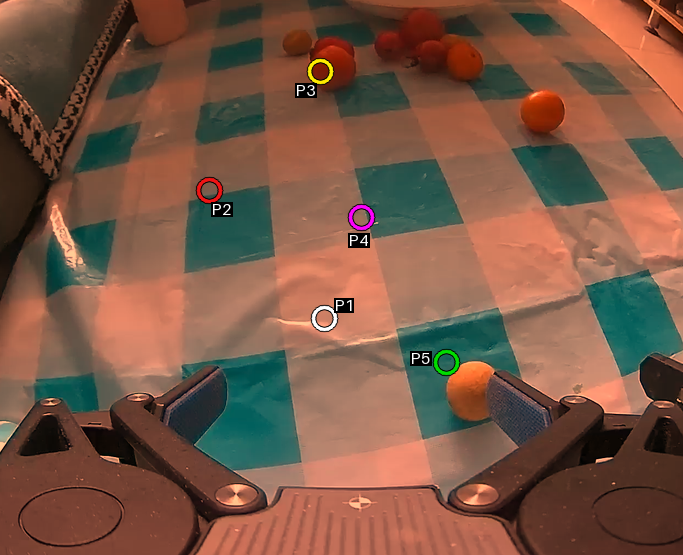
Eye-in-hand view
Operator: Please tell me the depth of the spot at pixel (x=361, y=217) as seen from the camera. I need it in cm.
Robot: 24.2
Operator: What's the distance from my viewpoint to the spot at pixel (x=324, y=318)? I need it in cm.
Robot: 21.1
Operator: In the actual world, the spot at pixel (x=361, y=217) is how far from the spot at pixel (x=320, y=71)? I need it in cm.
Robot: 13.8
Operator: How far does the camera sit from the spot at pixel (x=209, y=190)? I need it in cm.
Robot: 26.3
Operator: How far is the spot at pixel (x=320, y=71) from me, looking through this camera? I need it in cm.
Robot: 29.2
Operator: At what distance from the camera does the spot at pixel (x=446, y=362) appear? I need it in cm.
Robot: 19.3
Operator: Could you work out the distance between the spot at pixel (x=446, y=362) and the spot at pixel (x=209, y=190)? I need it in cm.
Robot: 18.7
